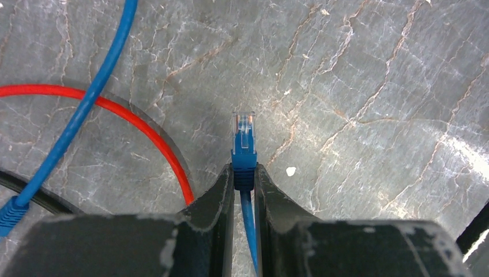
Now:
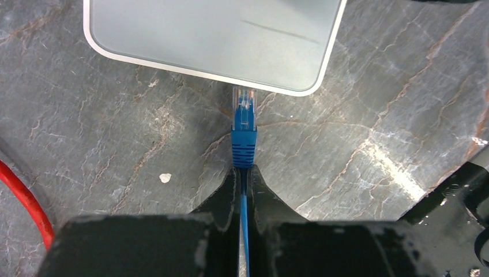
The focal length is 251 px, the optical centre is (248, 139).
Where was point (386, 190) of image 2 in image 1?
[468, 178]
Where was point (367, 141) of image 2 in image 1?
[446, 133]
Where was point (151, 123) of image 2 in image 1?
[284, 123]
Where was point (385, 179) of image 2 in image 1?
[465, 167]
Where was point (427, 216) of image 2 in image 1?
out of view
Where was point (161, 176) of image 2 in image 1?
[288, 169]
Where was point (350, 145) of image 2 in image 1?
[434, 138]
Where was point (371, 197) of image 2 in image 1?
[456, 185]
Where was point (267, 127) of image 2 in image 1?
[369, 124]
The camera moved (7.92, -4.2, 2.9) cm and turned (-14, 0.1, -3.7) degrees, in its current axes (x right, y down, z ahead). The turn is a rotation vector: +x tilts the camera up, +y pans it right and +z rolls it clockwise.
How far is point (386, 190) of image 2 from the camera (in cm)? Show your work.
In image 1: (468, 178)
Lens distortion: small
Corrected for the turn = (468, 178) rotated by (14, -0.1, 3.7) degrees = (463, 130)
Shift in x = 463 - 386 = 77 px
Pixels from centre = 463 - 248 = 215 px
Depth = (focal length * move right - pixels from centre * move ahead) / shift = (251 * 7.92 - 215 * 2.9) / 77 = (1987.92 - 623.5) / 77 = 1364.42 / 77 = 17.7 cm
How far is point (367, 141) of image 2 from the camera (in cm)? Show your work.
In image 1: (446, 133)
Lens distortion: small
Corrected for the turn = (446, 133) rotated by (14, -0.1, 3.7) degrees = (453, 84)
Shift in x = 453 - 367 = 86 px
Pixels from centre = 453 - 248 = 205 px
Depth = (focal length * move right - pixels from centre * move ahead) / shift = (251 * 7.92 - 205 * 2.9) / 86 = (1987.92 - 594.5) / 86 = 1393.42 / 86 = 16.2 cm
